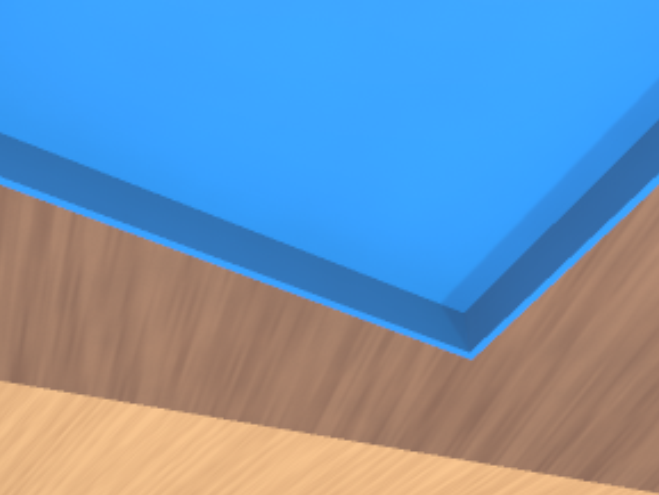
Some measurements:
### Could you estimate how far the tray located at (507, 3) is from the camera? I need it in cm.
28.4 cm

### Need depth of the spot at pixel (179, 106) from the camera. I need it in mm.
306 mm

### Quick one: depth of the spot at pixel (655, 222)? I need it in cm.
34.9 cm

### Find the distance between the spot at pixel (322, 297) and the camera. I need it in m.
0.341 m

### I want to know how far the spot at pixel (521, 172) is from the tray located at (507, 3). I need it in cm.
6.3 cm

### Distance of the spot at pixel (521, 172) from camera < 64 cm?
Yep

